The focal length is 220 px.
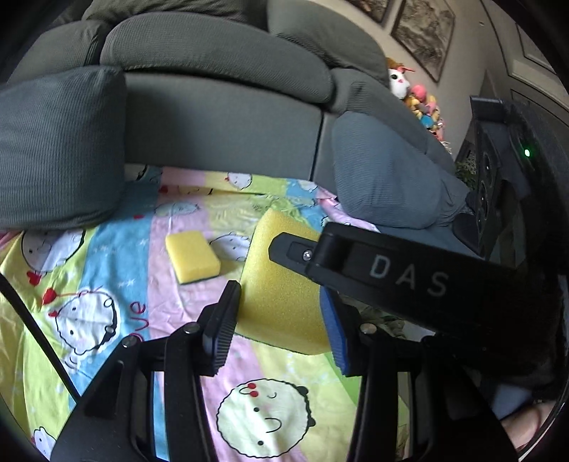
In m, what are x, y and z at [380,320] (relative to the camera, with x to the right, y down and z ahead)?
(0.125, 0.116, 0.248)

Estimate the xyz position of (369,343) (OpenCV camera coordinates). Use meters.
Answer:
(0.031, 0.041, 0.068)

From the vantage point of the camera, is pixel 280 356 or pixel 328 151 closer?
pixel 280 356

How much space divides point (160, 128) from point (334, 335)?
1.844 feet

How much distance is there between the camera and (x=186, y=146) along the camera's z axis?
0.482 meters

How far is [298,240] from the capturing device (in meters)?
0.109

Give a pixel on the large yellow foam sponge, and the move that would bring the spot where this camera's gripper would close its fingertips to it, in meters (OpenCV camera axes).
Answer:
[281, 302], offset (-0.001, 0.004, -0.016)

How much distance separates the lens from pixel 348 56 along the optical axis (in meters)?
0.566

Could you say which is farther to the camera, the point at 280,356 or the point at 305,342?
the point at 280,356

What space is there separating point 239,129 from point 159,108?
22.3cm

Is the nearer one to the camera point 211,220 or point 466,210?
point 211,220

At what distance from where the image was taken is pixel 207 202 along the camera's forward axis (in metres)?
0.489

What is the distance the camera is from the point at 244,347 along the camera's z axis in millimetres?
221

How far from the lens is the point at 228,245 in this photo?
0.368 m

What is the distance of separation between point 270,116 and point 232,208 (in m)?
0.300

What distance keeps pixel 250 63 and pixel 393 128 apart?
0.610 metres

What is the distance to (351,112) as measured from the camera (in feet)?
1.947

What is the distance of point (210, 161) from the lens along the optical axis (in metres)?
0.528

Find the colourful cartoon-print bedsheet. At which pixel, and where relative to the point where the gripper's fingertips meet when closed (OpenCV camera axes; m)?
(117, 270), offset (-0.241, 0.021, 0.115)
